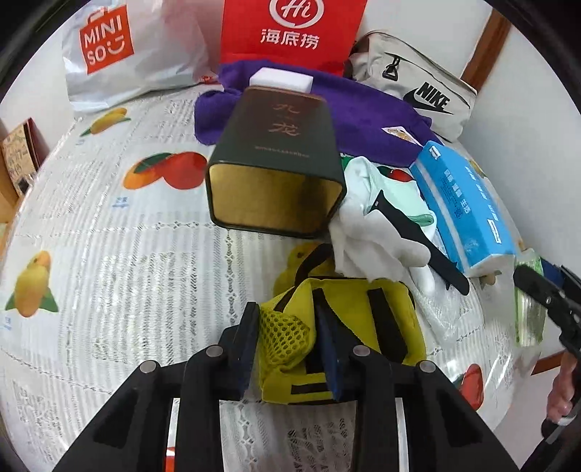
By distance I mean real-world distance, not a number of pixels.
For the log: distance between the point at <176, 286> and the point at <124, 145>? Tell me briefly.
They're about 186 mm apart.
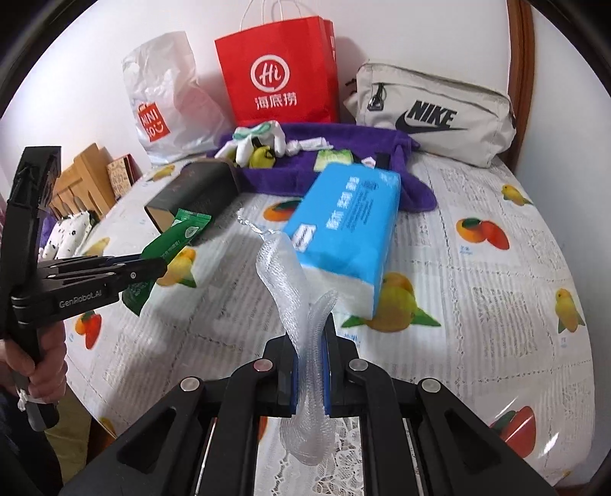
For the log: distance between the point at <405, 249> and the point at <315, 210>? Tell me briefly.
They're about 109 mm apart.
